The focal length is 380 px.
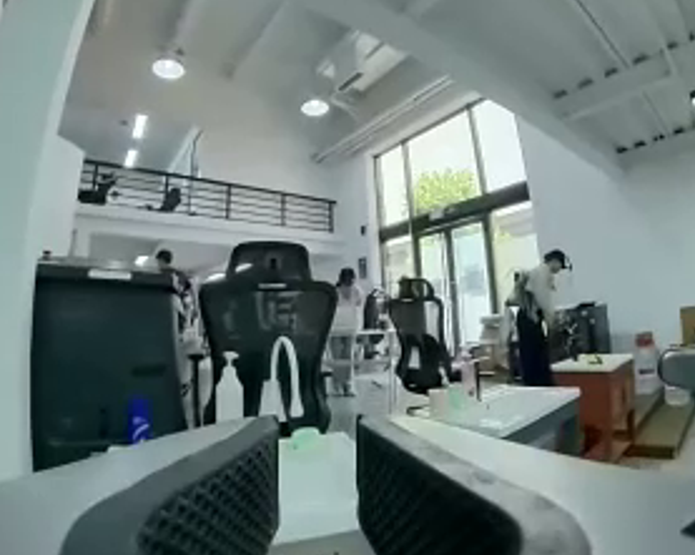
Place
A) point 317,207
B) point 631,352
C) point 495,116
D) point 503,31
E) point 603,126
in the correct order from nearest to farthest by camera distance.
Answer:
point 503,31
point 603,126
point 631,352
point 495,116
point 317,207

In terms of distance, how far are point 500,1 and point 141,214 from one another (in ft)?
20.407

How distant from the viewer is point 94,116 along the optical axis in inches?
212.66

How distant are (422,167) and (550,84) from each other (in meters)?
4.195

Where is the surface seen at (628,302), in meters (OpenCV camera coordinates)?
(3.551, 0.384, 4.268)

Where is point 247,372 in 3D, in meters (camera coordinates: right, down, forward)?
(-0.396, 0.387, 1.474)

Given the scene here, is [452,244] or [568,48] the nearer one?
[568,48]

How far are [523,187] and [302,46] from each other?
436.7 cm

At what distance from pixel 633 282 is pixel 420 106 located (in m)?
4.561

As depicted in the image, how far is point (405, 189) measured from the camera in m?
7.269

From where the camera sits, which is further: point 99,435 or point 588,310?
point 588,310

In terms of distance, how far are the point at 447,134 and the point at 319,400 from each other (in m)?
6.199

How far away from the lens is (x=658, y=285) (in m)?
3.985

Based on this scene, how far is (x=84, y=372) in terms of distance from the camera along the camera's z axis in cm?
103.3

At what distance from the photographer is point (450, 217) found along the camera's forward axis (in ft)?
21.305

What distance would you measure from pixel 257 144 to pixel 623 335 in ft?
23.133

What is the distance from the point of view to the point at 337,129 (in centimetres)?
813.6

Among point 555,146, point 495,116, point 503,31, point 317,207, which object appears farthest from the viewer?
point 317,207

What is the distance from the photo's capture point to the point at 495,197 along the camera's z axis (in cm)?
584.9

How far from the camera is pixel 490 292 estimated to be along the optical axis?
5.983 m

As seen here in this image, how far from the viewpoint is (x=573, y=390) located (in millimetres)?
1784

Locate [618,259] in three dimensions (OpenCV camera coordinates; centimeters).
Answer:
(348.9, -15.8, 436.5)

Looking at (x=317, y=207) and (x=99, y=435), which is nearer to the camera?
(x=99, y=435)
